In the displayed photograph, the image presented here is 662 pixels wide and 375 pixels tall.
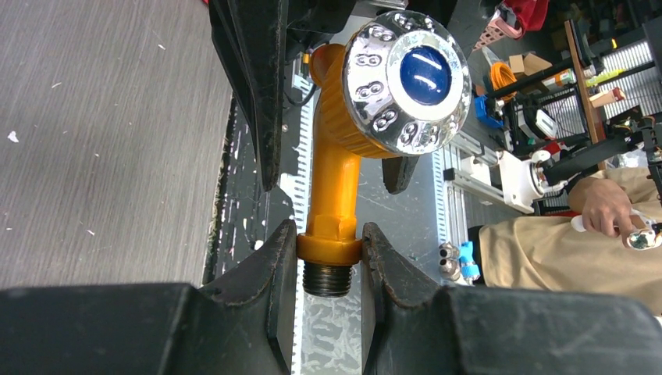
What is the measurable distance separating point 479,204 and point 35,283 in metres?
0.880

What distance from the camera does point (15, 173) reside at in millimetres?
296

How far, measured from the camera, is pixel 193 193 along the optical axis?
396 millimetres

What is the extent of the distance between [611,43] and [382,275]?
3.507 metres

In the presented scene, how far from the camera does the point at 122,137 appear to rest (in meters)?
0.359

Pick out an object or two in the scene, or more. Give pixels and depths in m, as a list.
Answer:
- chrome knob (407, 74): 0.082 m

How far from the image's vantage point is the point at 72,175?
322 mm

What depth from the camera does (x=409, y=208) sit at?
658 millimetres

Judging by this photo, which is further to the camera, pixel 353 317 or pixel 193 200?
pixel 353 317

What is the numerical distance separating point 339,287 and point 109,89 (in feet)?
1.203

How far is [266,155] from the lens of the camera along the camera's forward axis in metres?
0.124

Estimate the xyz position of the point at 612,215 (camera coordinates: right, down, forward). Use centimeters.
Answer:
(65.5, 5.9, 77.6)

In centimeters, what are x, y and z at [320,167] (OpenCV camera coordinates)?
(-0.4, -0.8, 12.9)

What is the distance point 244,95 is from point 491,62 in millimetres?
3917

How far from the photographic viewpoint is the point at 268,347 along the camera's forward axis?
80mm

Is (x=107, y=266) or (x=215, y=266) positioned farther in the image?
(x=215, y=266)

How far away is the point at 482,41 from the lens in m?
0.856
